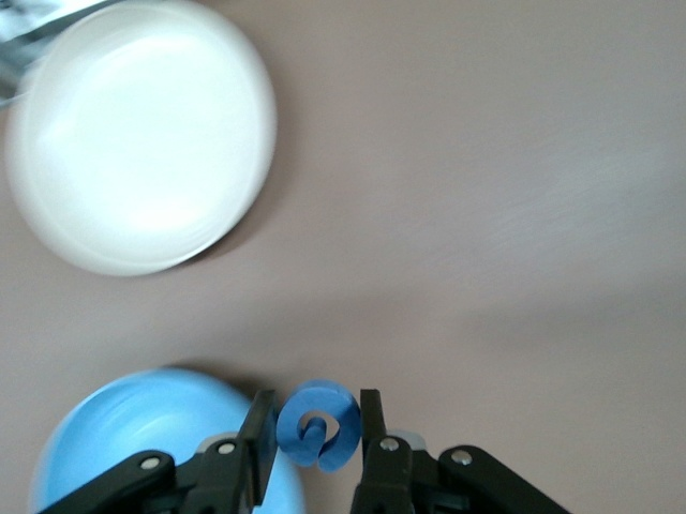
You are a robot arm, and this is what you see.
Prompt: Give me the range from the camera to the blue curled letter seen at column 317, row 426.
Response: Somewhere near 0.15 metres.

Prompt: Say the depth of the spot at pixel column 637, row 18.
Response: Estimated at 0.28 metres.

Prompt: Of the spot at pixel column 259, row 160 and the spot at pixel column 344, row 398, which is a longer way from the camera?
Response: The spot at pixel column 259, row 160 is further away.

Prompt: For this image, determine the depth of the spot at pixel column 668, row 404.
Response: 0.27 metres or so.

Prompt: Tell me how far into the scene the spot at pixel column 422, row 20 sits, measured from the camera.
Response: 0.30 metres.

Prompt: Compute the depth of the spot at pixel column 266, row 36 in camera coordinates.
Response: Depth: 0.31 metres.

Prompt: How far is the blue curled letter seen at column 317, row 426 located from the spot at pixel column 392, row 121?
Response: About 0.22 metres.

